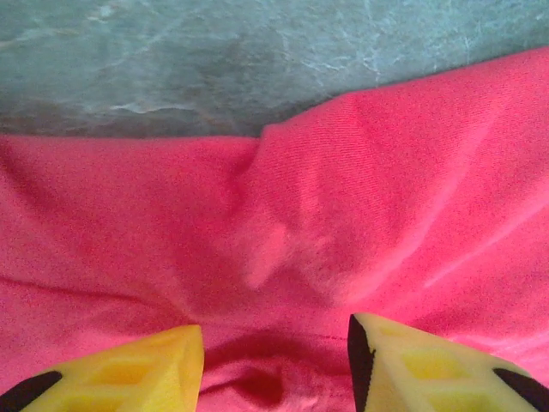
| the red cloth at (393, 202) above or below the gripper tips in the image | above |
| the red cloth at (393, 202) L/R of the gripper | right |
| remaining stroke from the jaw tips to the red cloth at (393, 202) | 1.0 in |
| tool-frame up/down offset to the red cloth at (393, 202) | up: 1.1 in |
